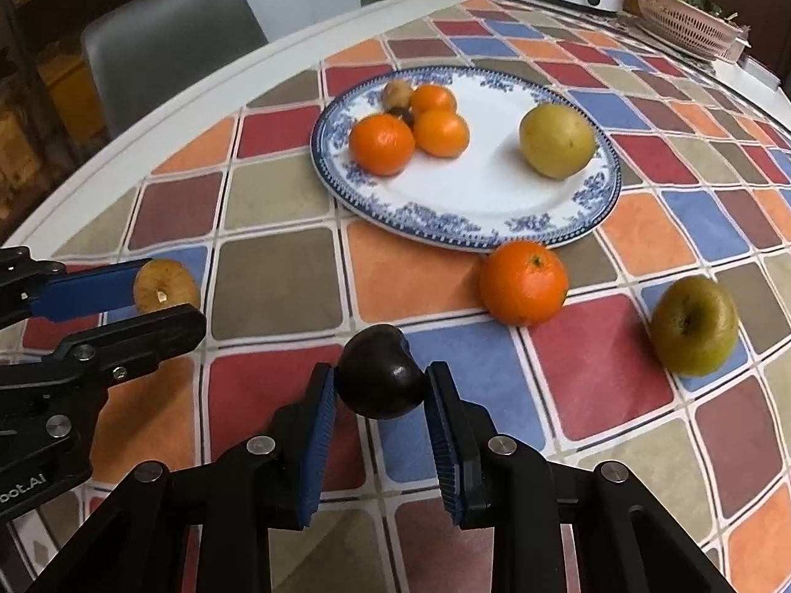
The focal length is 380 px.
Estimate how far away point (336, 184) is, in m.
0.217
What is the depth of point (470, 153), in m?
0.246
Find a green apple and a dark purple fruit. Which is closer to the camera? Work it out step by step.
Green apple: pixel (692, 326), depth ≈ 12.7 cm
Dark purple fruit: pixel (380, 372), depth ≈ 10.5 cm
Depths: 10.5 < 12.7
Answer: dark purple fruit
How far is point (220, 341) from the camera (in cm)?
17.5
